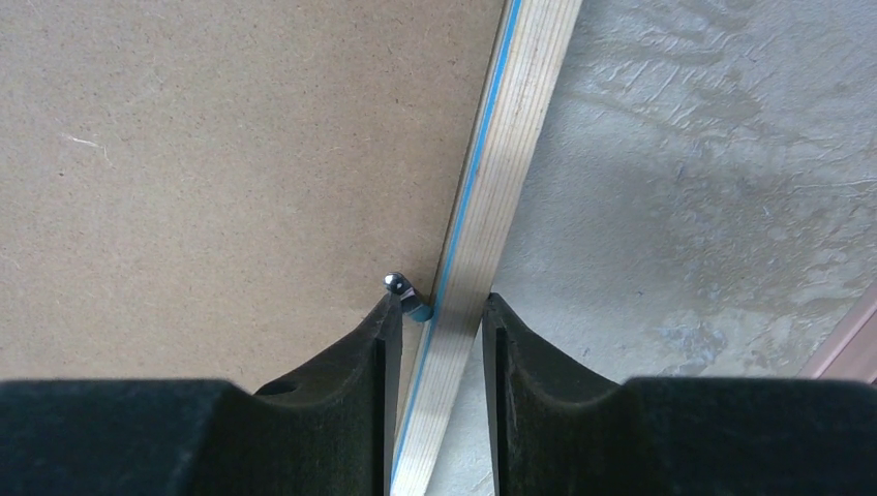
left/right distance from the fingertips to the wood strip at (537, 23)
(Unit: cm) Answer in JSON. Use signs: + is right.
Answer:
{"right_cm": 2.4}
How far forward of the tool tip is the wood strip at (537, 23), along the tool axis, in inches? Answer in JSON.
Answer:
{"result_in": 1.4}
